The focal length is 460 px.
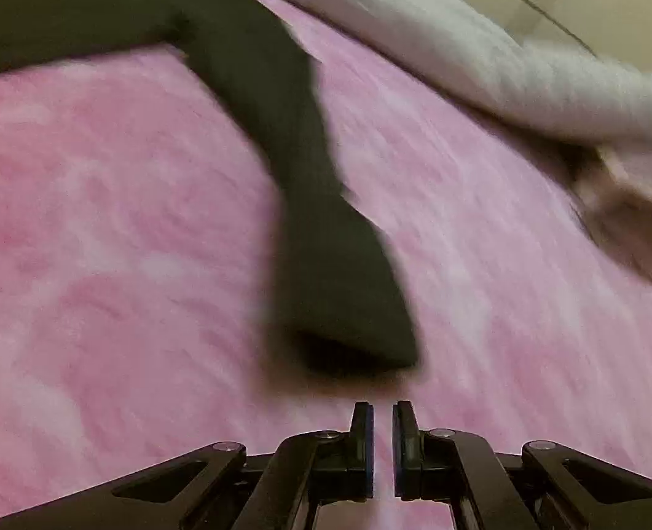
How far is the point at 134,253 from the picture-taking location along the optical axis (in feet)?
0.58

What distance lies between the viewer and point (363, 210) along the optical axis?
278mm

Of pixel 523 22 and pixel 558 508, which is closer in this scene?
pixel 558 508

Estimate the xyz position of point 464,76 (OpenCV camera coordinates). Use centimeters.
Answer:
(16.9, -24.6, 53.3)

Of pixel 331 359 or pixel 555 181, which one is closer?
pixel 331 359

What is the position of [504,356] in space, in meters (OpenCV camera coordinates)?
(0.099, 0.051, 0.237)

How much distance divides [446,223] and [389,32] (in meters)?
0.37

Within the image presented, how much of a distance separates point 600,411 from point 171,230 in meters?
0.27

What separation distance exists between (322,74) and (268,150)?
0.18 metres

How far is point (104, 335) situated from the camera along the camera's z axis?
147 mm

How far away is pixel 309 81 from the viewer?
39.3cm

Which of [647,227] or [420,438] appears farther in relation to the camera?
[647,227]

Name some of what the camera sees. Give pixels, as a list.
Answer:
- sleeve cuff [349, 331]

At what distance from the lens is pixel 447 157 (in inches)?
16.25

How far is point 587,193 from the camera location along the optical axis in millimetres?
496

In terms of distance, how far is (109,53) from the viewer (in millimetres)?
287

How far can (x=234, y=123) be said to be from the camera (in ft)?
0.96

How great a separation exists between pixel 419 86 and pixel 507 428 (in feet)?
1.53
